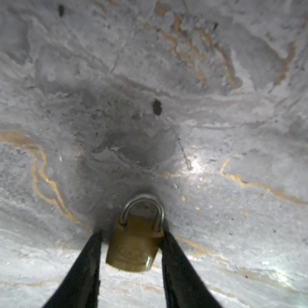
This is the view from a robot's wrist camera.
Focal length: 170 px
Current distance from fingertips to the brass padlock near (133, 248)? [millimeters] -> 12 millimeters
